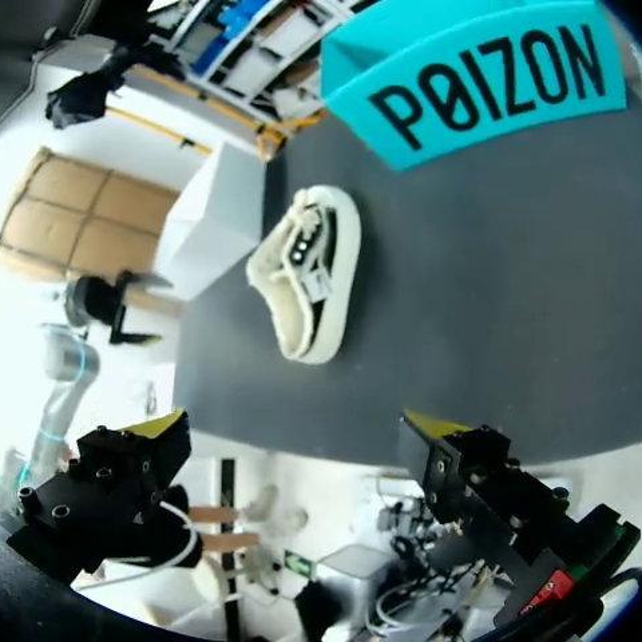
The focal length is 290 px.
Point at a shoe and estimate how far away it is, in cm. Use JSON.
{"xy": [301, 268], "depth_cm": 32.4}
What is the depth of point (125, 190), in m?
1.407
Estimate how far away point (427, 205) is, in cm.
29.7
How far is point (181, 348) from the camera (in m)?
0.792
